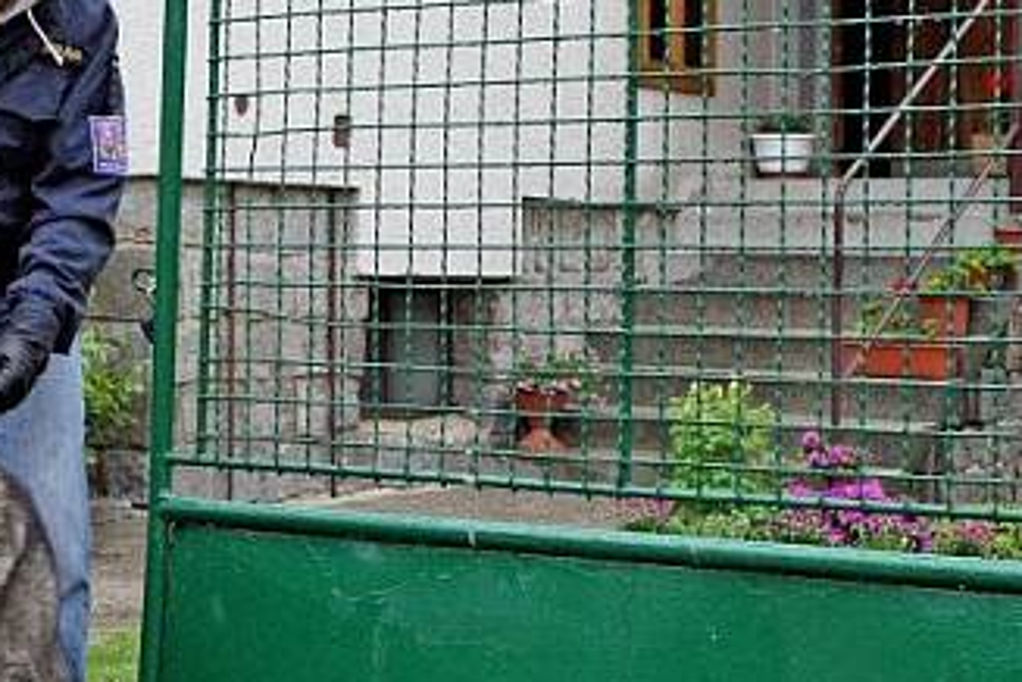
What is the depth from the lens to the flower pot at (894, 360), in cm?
430.5
